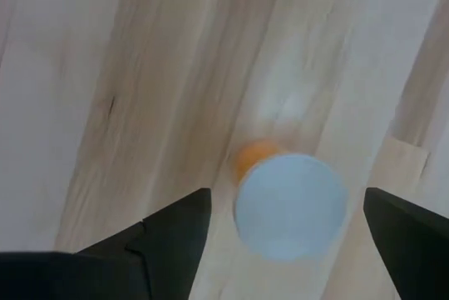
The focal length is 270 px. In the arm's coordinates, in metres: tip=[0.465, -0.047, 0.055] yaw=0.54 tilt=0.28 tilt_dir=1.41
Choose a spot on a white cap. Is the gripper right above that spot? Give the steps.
White cap: at (288, 204)
Spot straight below the gripper: (288, 197)
Offset right in the picture ≈ -0.001 m
Offset up in the picture ≈ -0.002 m
Picture right, in the arm's axes = (cos(yaw), sin(yaw)) = (cos(0.54), sin(0.54)) = (0.858, 0.514)
Picture up, in the arm's axes = (-sin(yaw), cos(yaw)) = (-0.514, 0.858)
Move = offset right × picture right + offset up × picture up = -0.001 × (0.858, 0.514) + (-0.002) × (-0.514, 0.858) = (0.000, -0.002) m
Goal = tip + move = (0.465, -0.047) + (0.000, -0.002) = (0.465, -0.049) m
Length of the move = √(0.000² + (-0.002)²) = 0.002 m
Lined up (within 0.02 m)? 0.002 < 0.02, so yes
